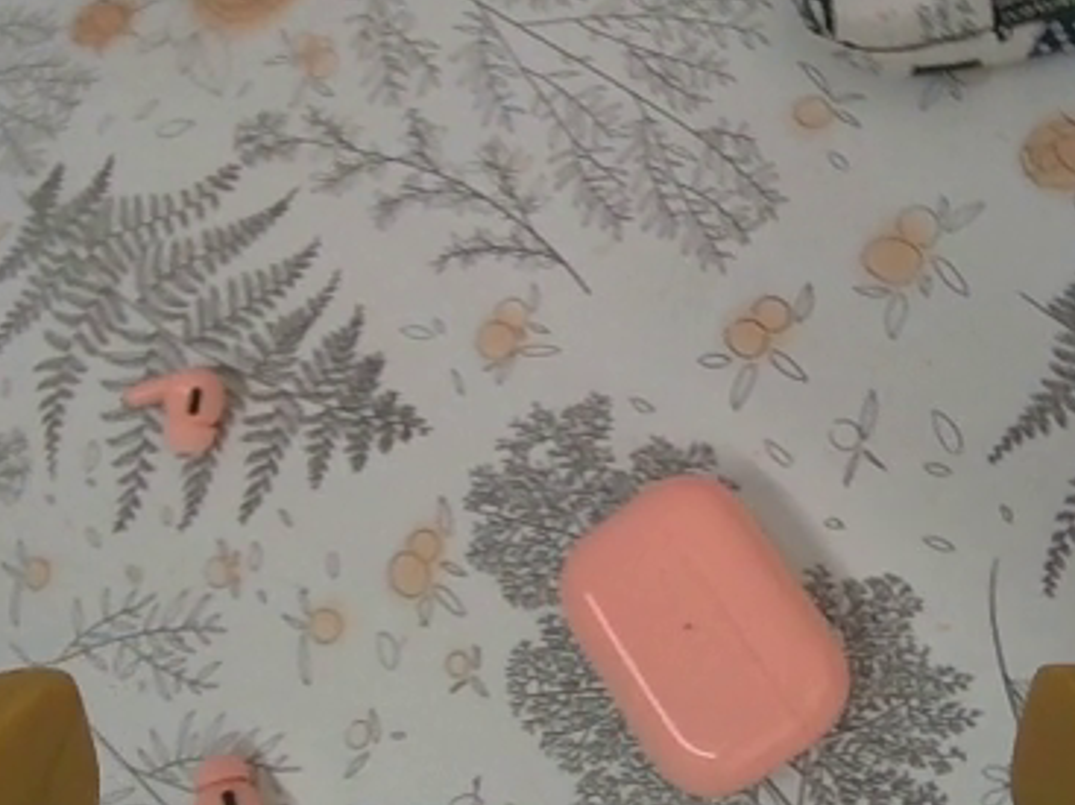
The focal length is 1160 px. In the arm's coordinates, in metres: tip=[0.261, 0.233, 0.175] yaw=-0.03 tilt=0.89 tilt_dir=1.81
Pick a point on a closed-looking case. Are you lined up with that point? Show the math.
Closed-looking case: at (704, 630)
Spot straight below the gripper: (788, 757)
Offset right in the picture ~ -0.015 m
Offset up in the picture ~ 0.024 m
Picture right, in the arm's axes = (cos(yaw), sin(yaw)) = (cos(-0.03), sin(-0.03)) = (1.000, -0.030)
Picture up, in the arm's axes = (-sin(yaw), cos(yaw)) = (0.030, 1.000)
Move = offset right * picture right + offset up * picture up = -0.015 * (1.000, -0.030) + 0.024 * (0.030, 1.000) = (-0.014, 0.024) m
Target = tip + move = (0.261, 0.233) + (-0.014, 0.024) = (0.247, 0.257) m
Distance to move = sqrt((-0.014)**2 + 0.024**2) = 0.028 m
Lined up (within 0.02 m)? 0.028 >= 0.02, so no
